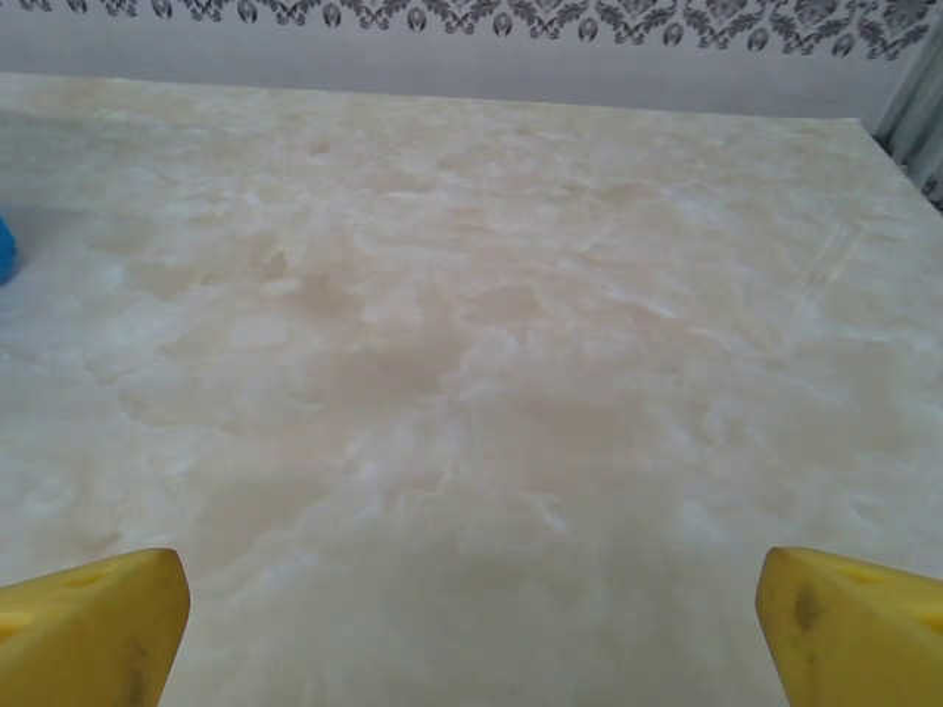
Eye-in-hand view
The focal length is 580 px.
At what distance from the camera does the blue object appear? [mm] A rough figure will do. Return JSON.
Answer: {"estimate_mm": 263}
